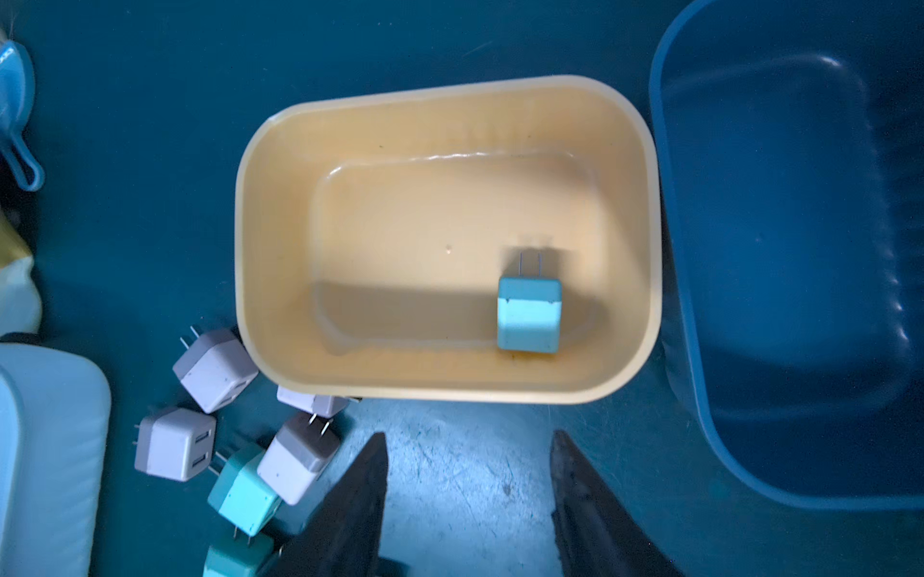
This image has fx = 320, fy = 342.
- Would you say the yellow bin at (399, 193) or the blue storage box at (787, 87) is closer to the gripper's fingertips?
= yellow bin
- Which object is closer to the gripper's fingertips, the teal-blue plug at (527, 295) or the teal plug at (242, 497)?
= teal-blue plug
